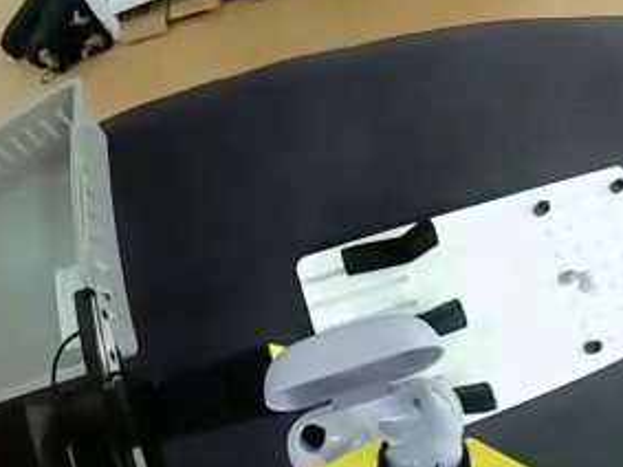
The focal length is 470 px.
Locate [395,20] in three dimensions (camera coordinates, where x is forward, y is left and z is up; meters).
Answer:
(1.309, -0.219, 0.654)

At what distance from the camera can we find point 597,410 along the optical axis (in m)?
0.30

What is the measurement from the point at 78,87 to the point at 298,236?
24.1cm

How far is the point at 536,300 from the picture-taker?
0.33 metres

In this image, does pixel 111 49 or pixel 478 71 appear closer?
pixel 478 71

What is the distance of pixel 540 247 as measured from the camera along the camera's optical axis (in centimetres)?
33.6

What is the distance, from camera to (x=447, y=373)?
0.32 metres

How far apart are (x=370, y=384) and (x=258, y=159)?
30.5cm

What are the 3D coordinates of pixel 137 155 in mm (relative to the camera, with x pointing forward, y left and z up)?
(418, 168, 75)

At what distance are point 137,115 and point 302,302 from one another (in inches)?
9.89

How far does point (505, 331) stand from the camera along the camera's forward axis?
1.060ft

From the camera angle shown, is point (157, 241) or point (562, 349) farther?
point (157, 241)

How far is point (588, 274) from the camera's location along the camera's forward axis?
29.7cm

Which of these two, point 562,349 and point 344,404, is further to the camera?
point 562,349

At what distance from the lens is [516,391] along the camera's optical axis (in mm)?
310

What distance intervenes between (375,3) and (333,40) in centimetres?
19.7

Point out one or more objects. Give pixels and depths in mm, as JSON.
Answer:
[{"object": "case", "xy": [364, 371], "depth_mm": 115}]

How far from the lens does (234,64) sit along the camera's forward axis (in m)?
1.34
